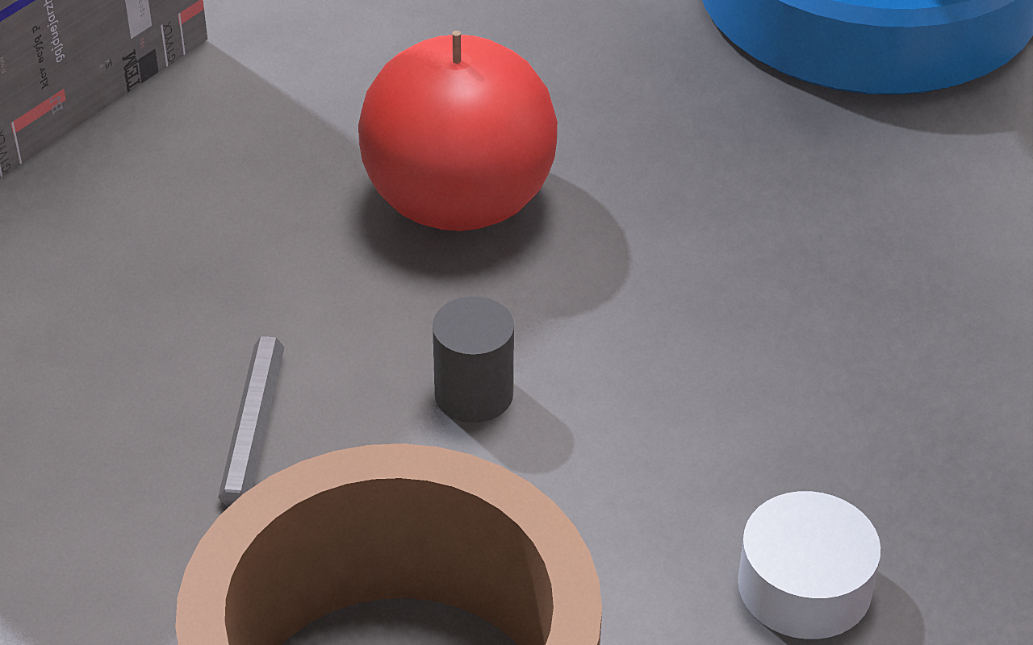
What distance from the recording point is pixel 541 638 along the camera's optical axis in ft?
1.726

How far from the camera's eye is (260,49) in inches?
28.22

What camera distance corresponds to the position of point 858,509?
0.556 m

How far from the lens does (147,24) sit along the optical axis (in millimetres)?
691

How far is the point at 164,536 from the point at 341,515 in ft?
0.218

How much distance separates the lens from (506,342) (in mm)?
583

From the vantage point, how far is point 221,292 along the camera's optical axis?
635mm

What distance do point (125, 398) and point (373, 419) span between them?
71mm

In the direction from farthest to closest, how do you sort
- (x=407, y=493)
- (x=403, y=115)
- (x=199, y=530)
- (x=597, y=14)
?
(x=597, y=14) > (x=403, y=115) > (x=199, y=530) > (x=407, y=493)

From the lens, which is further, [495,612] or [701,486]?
[701,486]

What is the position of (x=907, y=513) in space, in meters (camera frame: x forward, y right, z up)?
(0.577, 0.106, -0.052)

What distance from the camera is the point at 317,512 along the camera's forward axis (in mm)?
523

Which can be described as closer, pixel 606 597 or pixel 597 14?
pixel 606 597

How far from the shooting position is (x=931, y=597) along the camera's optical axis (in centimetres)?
55.8

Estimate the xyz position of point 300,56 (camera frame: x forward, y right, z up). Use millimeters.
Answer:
(715, -72, 89)

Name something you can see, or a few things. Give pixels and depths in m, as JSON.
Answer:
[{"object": "cap", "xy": [809, 564], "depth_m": 0.543}]

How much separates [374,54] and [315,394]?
0.155 meters

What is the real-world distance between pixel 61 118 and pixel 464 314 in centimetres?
17.0
